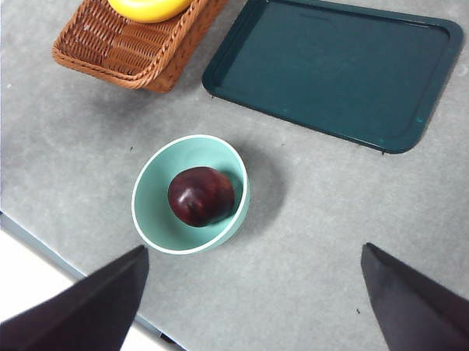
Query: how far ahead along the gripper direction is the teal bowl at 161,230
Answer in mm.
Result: 197
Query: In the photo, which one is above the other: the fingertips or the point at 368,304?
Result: The fingertips
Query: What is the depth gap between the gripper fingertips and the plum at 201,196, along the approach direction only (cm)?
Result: 19.1
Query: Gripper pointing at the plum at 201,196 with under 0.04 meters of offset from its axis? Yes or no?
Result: No
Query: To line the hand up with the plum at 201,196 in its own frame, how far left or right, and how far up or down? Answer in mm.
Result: 51 to the left, 67 down
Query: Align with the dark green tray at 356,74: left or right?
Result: right
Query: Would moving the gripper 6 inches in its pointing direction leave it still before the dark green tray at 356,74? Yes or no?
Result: Yes
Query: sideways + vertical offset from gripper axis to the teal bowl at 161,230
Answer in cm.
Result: 9.3 to the left, 10.7 down
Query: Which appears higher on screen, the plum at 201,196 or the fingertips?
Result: The plum at 201,196
